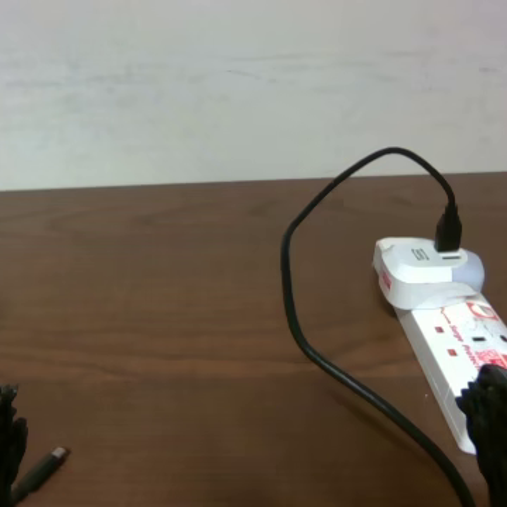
### Suppose the planner mirrors the frame horizontally. Which side, left or right, holds the white adapter at (427, 268)?
left

### If this image were displayed normally, would the white adapter at (427, 268) show up on the left or right half?
right

### Which image half, left or right, should the arm drop a lid in so it is on the other side from the socket at (469, 338)?
left

### If the camera swivels sideways, in which direction, right or left, does the socket at (469, 338) get centred before it is lost?
right

